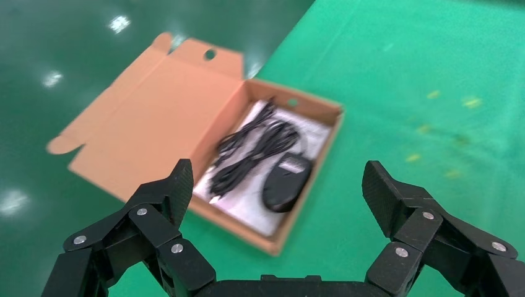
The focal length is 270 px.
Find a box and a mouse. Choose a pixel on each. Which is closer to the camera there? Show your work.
Box: at (176, 102), depth ≈ 47.5 cm
Mouse: at (288, 176), depth ≈ 39.5 cm
Compare the depths: 39.5 < 47.5
Answer: mouse
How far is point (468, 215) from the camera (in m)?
0.346
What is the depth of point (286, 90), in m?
0.445
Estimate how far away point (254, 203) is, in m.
0.398
